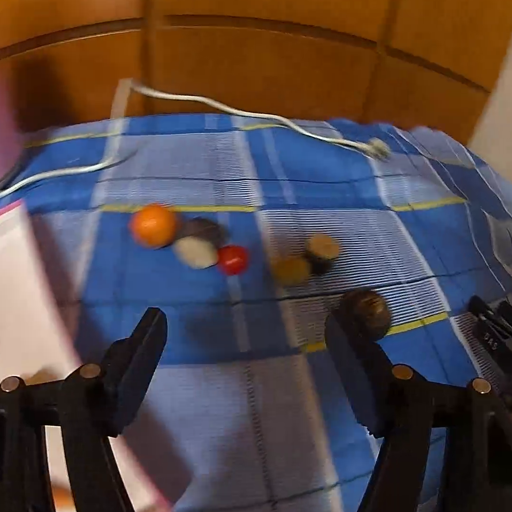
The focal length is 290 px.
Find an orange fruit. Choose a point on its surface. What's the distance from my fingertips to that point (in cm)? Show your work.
Where the fingertips would meet: pixel (244, 310), depth ≈ 13.1 cm
Orange fruit: pixel (153, 225), depth ≈ 23.3 cm
Forward = object depth − fingertip depth = 23.3 − 13.1 = 10.2 cm
Right of the fingertips ≈ -7.5 cm
Down from the fingertips ≈ -4.1 cm
Total distance = √(forward² + right² + down²) = √(10.2² + (-7.5)² + (-4.1)²) = 13.3 cm
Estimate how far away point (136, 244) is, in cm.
25.0
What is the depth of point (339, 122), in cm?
48.7
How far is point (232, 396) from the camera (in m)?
0.17
